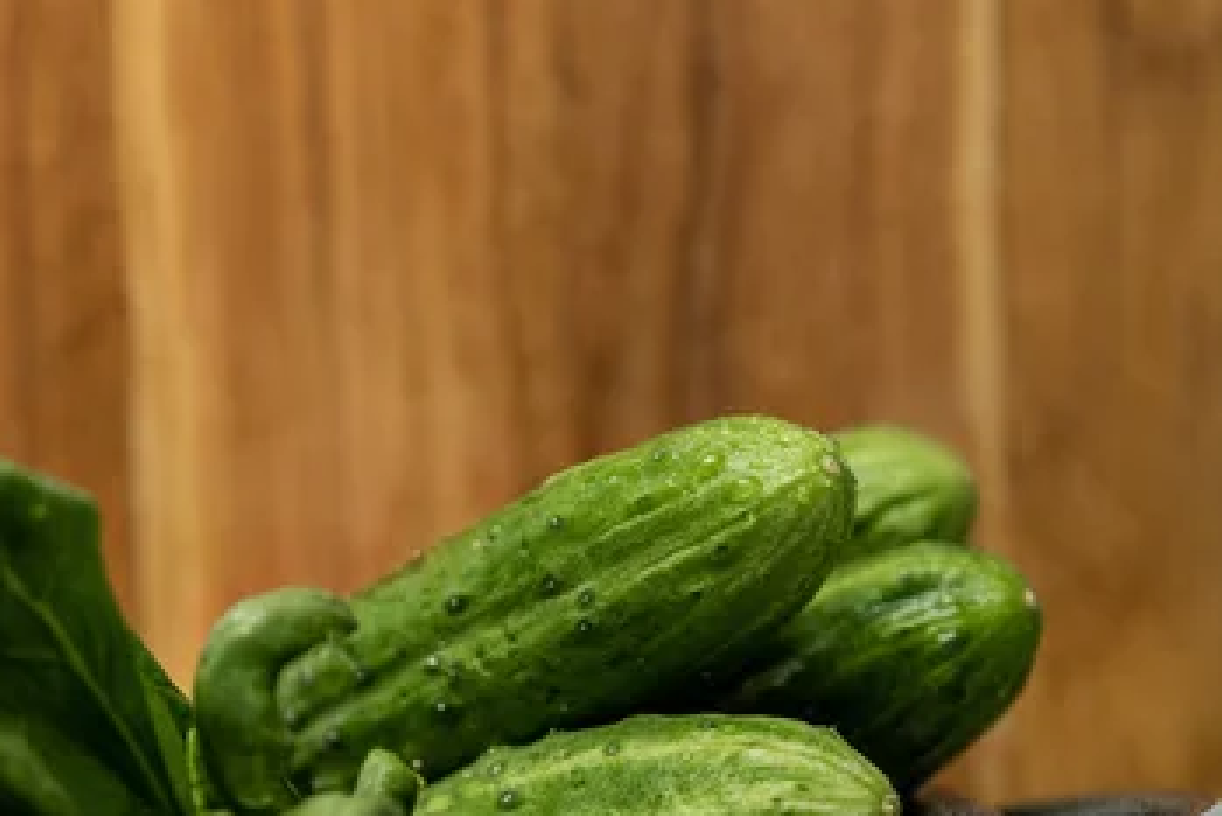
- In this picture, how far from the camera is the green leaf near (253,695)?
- Roughly 0.536 m
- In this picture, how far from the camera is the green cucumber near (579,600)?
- Roughly 0.574 m
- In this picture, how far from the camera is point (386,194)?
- Roughly 0.701 m
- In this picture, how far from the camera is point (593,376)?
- Roughly 0.705 m
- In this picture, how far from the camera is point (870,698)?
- Roughly 0.602 m
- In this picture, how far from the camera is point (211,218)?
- Roughly 0.703 m
